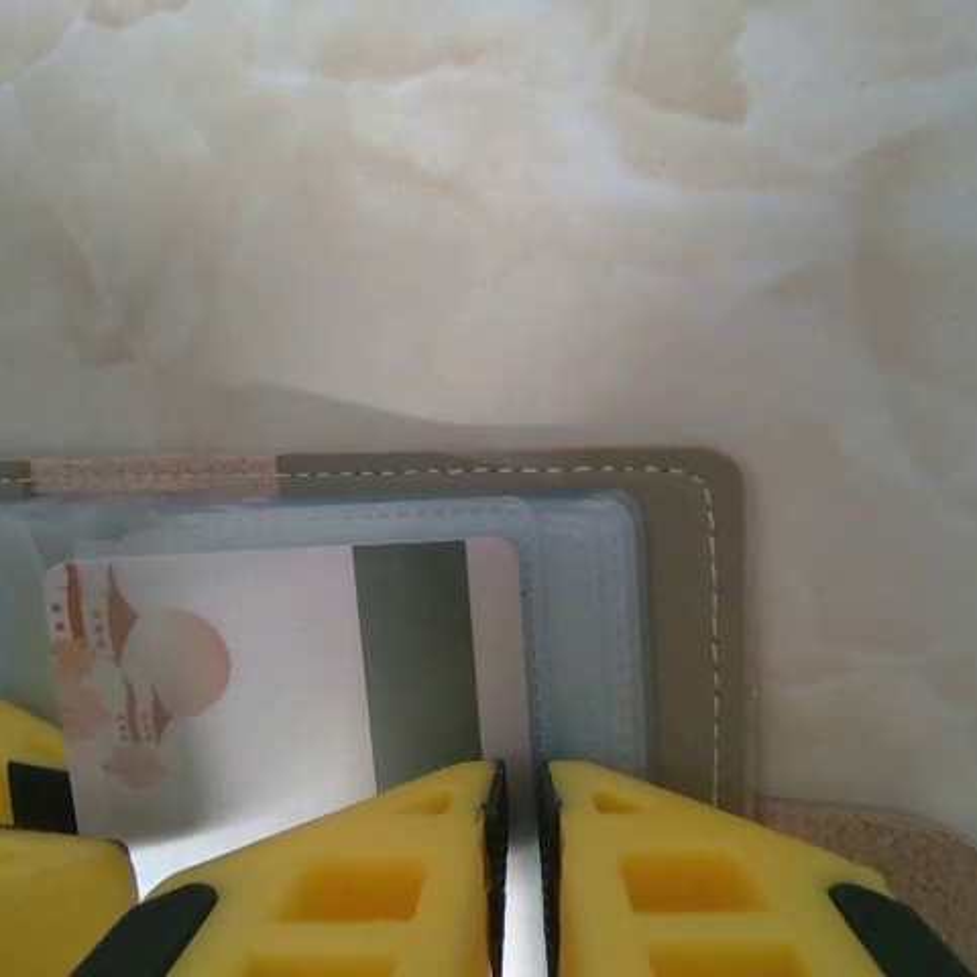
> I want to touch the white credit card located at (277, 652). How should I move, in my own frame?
Left by 29 mm / up by 14 mm / forward by 9 mm.
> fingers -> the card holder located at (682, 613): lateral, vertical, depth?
Right by 17 mm / up by 23 mm / forward by 5 mm.
